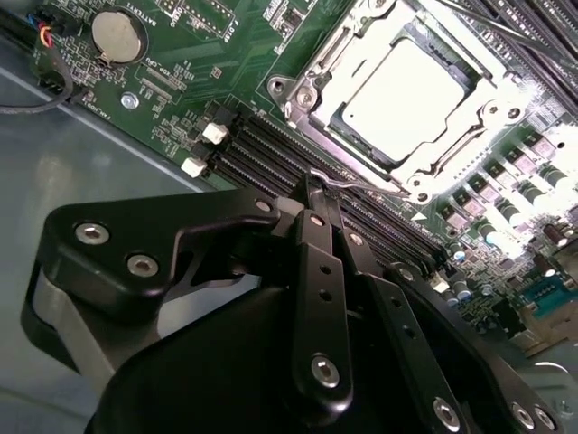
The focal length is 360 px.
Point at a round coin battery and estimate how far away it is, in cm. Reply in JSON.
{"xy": [118, 35], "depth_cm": 14.6}
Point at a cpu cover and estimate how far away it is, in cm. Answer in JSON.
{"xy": [488, 90], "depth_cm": 15.2}
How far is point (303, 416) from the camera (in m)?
0.06
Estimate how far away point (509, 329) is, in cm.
21.4
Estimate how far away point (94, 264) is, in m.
0.07
